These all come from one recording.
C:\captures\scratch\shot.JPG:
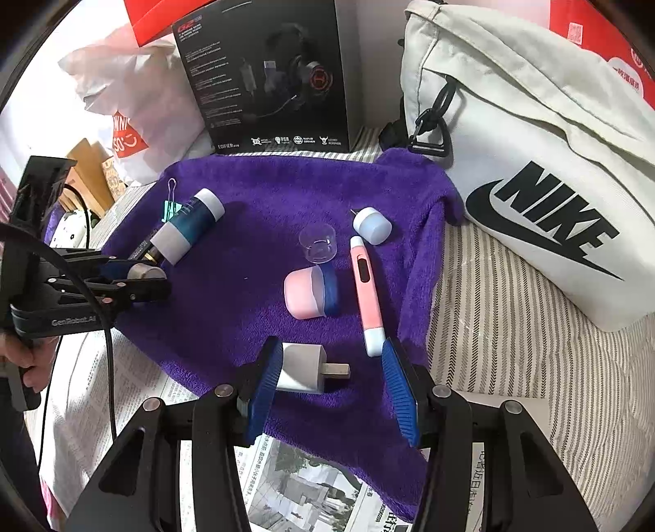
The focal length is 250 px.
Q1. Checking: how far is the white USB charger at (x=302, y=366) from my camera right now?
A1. Approximately 4.9 inches

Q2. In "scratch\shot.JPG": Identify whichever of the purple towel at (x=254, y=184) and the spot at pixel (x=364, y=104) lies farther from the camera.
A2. The spot at pixel (x=364, y=104)

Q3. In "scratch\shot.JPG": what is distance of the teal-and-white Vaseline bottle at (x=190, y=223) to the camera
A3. Approximately 7.9 inches

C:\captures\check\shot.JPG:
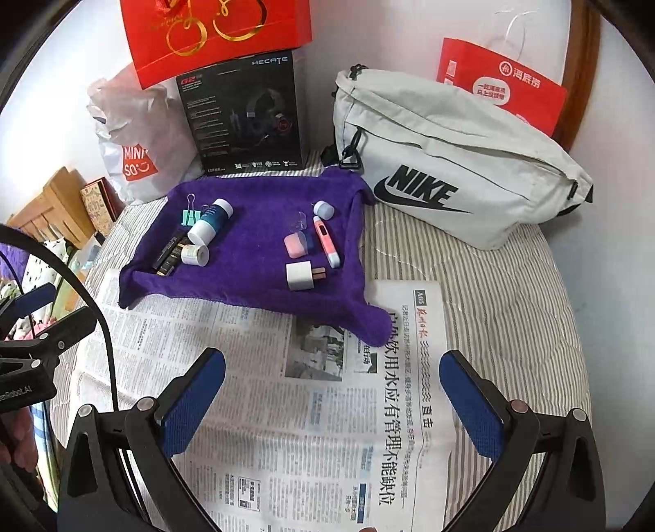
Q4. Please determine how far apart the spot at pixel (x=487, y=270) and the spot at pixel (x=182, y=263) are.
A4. Approximately 17.7 inches

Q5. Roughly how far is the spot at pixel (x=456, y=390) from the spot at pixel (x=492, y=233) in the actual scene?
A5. Approximately 11.6 inches

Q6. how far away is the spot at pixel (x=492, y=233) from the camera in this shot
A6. Approximately 11.7 inches

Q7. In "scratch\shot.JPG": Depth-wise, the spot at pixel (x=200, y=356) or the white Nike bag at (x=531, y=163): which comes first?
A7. The white Nike bag at (x=531, y=163)

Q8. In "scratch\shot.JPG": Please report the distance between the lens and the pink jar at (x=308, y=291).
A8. Approximately 6.2 inches

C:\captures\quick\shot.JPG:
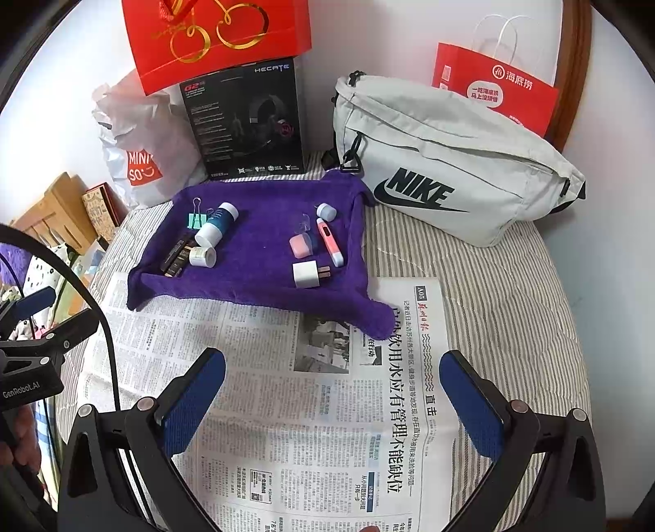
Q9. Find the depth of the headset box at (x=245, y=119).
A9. Approximately 14.2 inches

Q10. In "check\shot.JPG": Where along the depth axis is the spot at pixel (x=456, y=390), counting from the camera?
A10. Approximately 3.4 inches

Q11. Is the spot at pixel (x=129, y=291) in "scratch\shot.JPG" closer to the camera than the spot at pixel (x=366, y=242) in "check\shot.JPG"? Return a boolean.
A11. True

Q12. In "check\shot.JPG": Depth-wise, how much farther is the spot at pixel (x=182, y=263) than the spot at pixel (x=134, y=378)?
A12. Approximately 3.7 inches

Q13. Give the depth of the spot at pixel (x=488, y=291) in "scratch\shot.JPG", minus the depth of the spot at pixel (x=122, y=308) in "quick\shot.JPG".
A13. -5.5 inches

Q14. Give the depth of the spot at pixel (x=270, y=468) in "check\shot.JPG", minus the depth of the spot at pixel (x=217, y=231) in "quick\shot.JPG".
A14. -6.1 inches

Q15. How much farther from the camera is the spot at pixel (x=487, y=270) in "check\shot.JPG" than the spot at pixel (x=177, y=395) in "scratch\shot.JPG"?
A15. 6.6 inches

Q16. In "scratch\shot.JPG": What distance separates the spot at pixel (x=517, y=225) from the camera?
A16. Approximately 5.9 inches

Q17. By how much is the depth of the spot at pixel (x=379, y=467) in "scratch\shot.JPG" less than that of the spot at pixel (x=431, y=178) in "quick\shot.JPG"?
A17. 8.5 inches

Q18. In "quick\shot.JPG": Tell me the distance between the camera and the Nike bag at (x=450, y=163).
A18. Approximately 11.2 inches

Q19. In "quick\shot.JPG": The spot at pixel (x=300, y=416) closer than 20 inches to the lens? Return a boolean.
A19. True

